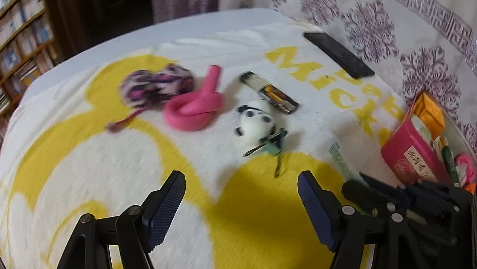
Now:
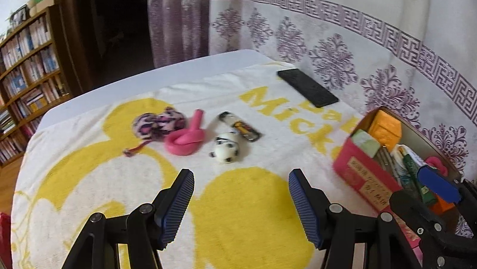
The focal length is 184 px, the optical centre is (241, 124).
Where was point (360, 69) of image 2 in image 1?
[402, 44]
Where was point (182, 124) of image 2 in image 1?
[190, 85]
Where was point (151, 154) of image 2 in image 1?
[145, 128]
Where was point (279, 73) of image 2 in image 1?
[305, 35]
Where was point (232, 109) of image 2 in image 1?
[256, 69]
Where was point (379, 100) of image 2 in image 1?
[421, 81]
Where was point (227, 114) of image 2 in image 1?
[251, 74]
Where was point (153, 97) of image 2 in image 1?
[152, 53]
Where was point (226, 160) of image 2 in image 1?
[259, 140]
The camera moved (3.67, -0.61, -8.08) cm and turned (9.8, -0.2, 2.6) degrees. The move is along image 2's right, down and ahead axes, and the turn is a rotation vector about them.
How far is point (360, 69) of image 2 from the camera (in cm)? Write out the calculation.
Same point in image 1: (402, 44)
Lens distortion: too large to triangulate
Depth ≈ 31.6 cm
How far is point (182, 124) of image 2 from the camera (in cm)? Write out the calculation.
Same point in image 1: (190, 85)
Lens distortion: small
With the camera's turn undone = (190, 85) rotated by (-9.8, 0.2, -2.6) degrees = (191, 119)
Disparity in x = 191 - 182 = 9 px, too small to triangulate
Depth ≈ 28.1 cm
